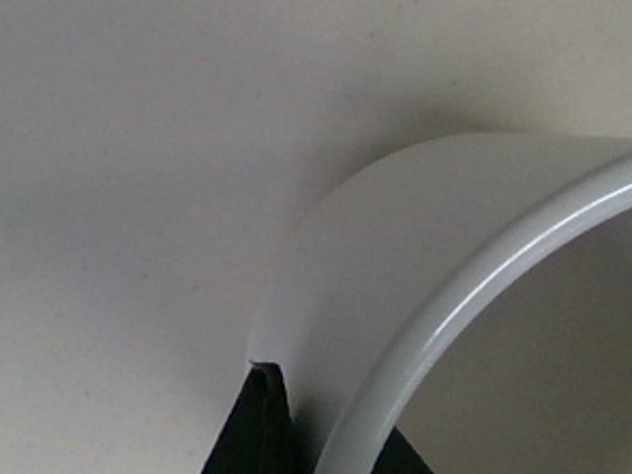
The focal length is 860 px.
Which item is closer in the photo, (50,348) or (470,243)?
(470,243)

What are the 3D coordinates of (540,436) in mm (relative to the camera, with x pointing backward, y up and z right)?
(-171, -38, 43)

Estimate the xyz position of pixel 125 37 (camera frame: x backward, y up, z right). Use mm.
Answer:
(-160, 38, -37)

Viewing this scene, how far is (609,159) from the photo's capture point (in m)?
0.075

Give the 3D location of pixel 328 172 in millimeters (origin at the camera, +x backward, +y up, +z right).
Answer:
(-166, 12, 2)

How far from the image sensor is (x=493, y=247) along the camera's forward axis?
0.072 metres

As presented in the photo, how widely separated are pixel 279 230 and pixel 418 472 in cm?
8.8

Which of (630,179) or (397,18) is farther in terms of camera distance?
(397,18)

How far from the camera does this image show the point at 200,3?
0.529 ft

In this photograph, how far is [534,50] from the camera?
0.168m

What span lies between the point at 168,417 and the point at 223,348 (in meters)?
0.017

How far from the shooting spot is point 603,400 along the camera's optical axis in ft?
0.559

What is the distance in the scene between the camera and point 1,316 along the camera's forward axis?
161 mm

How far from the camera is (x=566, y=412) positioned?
171 millimetres

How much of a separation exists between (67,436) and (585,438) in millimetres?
100

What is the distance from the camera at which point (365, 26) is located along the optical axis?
0.165 metres

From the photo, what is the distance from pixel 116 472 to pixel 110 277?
0.126ft

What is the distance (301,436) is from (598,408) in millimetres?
103

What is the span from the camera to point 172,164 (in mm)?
163

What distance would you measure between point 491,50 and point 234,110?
51mm
